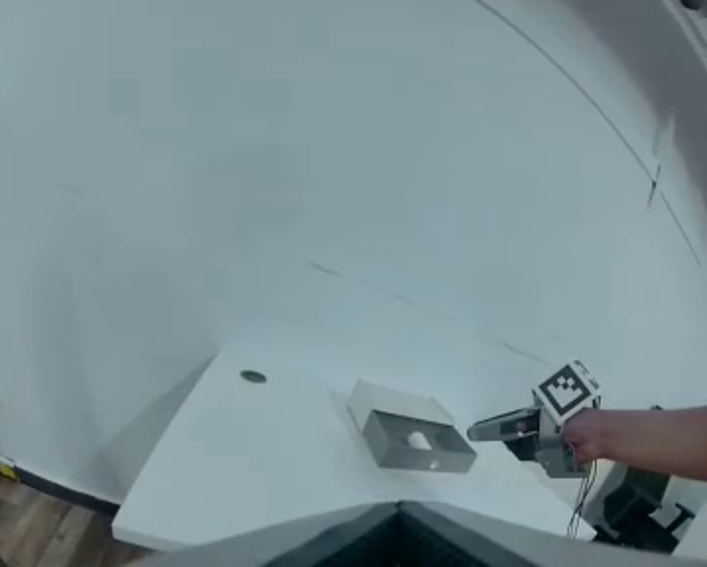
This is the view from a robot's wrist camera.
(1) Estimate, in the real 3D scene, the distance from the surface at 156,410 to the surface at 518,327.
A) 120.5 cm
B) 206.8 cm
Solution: A) 120.5 cm
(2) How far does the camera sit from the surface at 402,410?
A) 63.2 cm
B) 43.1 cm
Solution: A) 63.2 cm
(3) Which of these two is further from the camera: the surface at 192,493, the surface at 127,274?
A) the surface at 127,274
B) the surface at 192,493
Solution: A) the surface at 127,274
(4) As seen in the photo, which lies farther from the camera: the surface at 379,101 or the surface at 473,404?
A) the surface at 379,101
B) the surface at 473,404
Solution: B) the surface at 473,404
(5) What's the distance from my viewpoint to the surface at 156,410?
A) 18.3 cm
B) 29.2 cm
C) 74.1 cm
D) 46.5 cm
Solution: C) 74.1 cm
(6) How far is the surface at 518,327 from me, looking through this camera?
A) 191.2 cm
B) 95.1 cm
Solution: B) 95.1 cm
